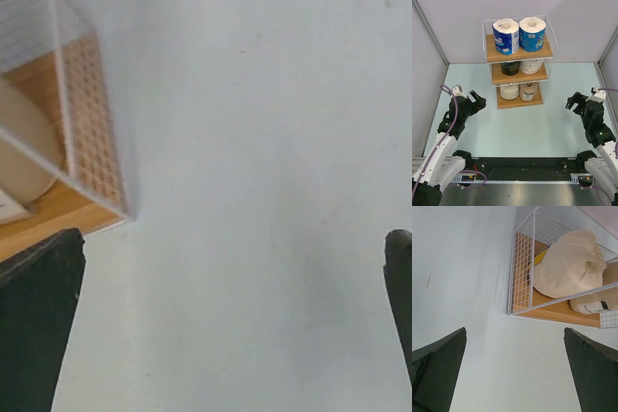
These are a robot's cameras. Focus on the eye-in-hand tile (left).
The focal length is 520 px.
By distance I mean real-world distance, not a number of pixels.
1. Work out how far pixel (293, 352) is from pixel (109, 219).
0.166 m
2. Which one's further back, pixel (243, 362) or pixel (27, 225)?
pixel (27, 225)
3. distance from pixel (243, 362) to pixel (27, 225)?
0.192 m
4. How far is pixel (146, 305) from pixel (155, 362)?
0.038 m
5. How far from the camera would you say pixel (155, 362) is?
0.352 m
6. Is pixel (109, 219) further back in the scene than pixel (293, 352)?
yes
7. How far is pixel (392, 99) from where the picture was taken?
0.352 m
